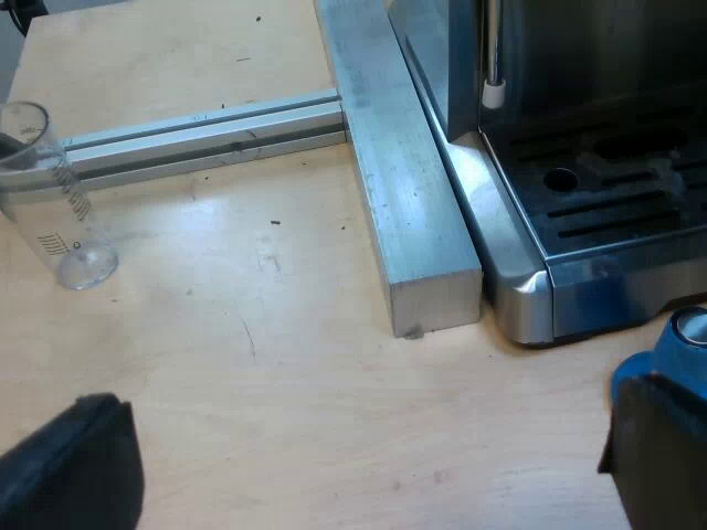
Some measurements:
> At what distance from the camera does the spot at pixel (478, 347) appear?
~38.0 cm
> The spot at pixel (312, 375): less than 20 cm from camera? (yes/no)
no
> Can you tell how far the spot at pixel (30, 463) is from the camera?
~9.0 cm
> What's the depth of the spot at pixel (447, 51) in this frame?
~38.8 cm
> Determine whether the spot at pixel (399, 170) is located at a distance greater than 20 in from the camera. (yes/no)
no
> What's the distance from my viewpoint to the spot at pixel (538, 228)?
~35.9 cm
